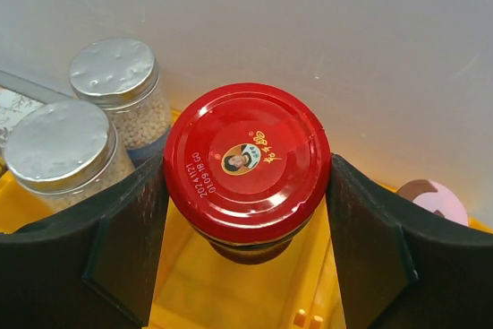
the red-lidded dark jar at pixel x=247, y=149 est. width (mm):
62
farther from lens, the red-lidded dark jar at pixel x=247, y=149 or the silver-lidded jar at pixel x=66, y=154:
silver-lidded jar
